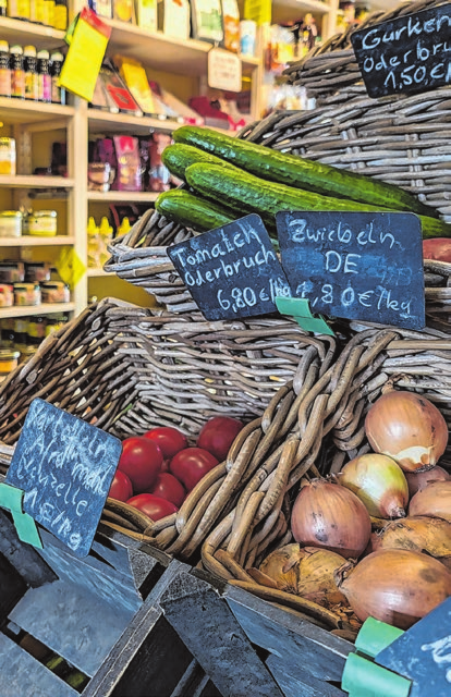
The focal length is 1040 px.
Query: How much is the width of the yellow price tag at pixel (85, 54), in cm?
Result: A gripper closing on the yellow price tag at pixel (85, 54) needs an opening of about 6.9 centimeters.
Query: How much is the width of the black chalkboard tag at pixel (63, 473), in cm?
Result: A gripper closing on the black chalkboard tag at pixel (63, 473) needs an opening of about 11.9 centimeters.
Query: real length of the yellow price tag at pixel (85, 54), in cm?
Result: Measured along its longest side, the yellow price tag at pixel (85, 54) is about 16.3 centimeters.
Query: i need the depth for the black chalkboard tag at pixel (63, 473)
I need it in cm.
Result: The black chalkboard tag at pixel (63, 473) appears at a camera distance of 78.4 centimeters.
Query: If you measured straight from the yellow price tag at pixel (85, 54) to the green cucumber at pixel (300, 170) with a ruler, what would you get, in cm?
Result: Straight-line distance, the yellow price tag at pixel (85, 54) to the green cucumber at pixel (300, 170): 105.9 centimeters.
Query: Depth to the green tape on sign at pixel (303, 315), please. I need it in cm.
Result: The camera depth at the green tape on sign at pixel (303, 315) is 88.2 centimeters.
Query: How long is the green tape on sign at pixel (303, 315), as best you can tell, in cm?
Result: Measured along its longest side, the green tape on sign at pixel (303, 315) is about 5.9 centimeters.
